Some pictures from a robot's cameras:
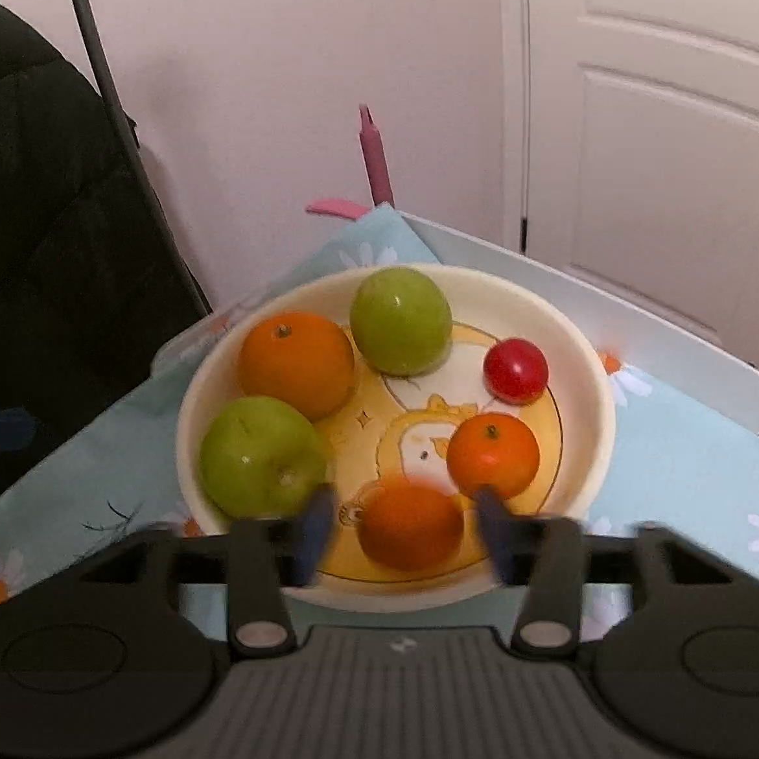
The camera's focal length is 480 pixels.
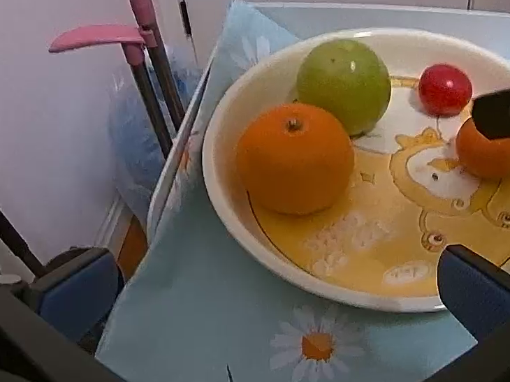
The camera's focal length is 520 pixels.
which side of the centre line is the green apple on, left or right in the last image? right
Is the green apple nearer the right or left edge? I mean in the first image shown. left
